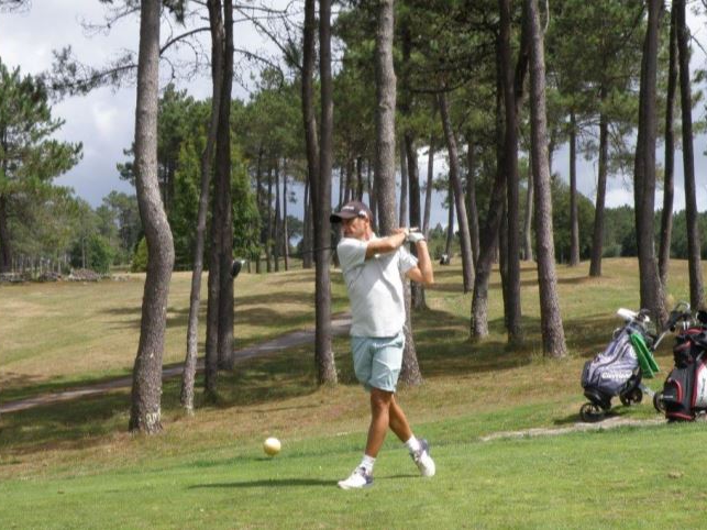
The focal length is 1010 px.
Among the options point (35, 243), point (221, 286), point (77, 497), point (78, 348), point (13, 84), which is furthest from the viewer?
point (35, 243)

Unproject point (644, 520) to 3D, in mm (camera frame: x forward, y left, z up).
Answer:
(5588, -1621, -1422)

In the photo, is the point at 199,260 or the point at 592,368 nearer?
the point at 592,368

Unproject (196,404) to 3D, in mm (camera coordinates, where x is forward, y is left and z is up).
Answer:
(22331, 3473, -3073)

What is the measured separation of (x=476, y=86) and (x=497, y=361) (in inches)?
604

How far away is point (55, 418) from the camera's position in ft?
72.3

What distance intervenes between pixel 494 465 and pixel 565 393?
9.24 metres

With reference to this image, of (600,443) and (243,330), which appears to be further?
(243,330)

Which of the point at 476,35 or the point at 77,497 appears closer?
the point at 77,497

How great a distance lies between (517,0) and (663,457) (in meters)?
22.2

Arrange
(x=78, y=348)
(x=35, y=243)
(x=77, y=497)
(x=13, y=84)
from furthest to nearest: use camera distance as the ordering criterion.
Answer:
(x=35, y=243), (x=13, y=84), (x=78, y=348), (x=77, y=497)

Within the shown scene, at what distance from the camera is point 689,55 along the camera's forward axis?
28435mm

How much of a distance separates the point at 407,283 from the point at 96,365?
1572 cm

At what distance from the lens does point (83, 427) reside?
66.8 ft

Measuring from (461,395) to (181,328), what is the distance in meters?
23.4

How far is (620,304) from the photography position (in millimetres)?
35967

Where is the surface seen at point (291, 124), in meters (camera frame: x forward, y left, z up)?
(56.99, 3.48, 7.92)

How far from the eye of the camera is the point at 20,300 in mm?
55002

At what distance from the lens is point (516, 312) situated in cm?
2520

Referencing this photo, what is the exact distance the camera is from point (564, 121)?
4357 cm

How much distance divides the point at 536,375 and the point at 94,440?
839 centimetres

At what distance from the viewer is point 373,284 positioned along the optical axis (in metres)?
7.38

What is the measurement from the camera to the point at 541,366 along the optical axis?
2061 centimetres
